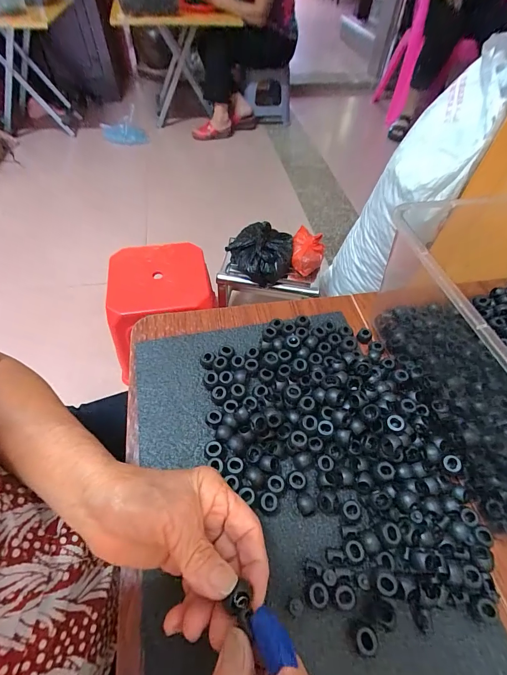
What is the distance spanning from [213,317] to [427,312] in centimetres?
27.2

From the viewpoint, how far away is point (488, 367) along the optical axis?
1.157 feet

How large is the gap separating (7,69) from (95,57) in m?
0.63

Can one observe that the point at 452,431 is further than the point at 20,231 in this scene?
No

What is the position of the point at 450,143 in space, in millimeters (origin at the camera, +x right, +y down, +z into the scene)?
(425, -418, 693)

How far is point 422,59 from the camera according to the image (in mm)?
2032

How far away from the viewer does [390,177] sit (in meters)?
0.72

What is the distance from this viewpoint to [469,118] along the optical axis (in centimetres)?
67.4

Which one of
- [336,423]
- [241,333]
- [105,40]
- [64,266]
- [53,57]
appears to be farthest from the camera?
[105,40]

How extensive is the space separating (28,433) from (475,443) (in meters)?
0.37

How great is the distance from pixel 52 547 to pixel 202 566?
0.482ft

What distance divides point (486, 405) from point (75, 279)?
4.826ft

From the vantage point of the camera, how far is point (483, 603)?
0.23 meters

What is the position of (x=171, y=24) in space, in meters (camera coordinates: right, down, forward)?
(-0.524, -2.004, 2.056)

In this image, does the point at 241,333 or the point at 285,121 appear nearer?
the point at 241,333

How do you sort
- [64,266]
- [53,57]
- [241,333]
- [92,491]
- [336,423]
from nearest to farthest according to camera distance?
[92,491] → [336,423] → [241,333] → [64,266] → [53,57]

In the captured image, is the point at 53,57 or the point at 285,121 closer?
the point at 53,57

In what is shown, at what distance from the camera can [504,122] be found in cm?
51.2

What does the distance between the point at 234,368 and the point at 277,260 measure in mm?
613

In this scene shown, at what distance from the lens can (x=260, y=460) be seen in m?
0.28

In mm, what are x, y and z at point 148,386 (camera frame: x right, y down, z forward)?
(-107, 50, 328)

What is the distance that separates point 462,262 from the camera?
1.973 ft

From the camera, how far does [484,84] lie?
26.12 inches
